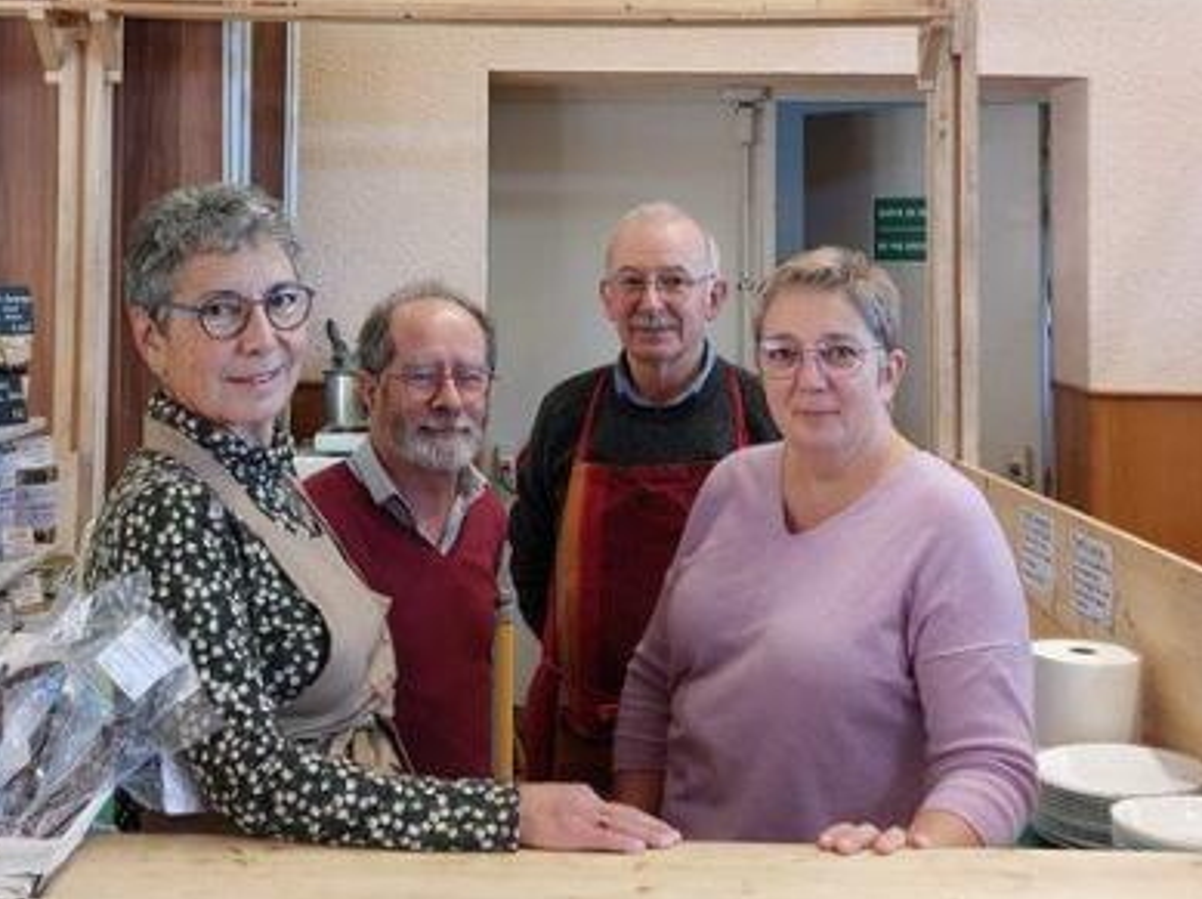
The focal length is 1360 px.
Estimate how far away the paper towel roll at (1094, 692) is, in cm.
213.5
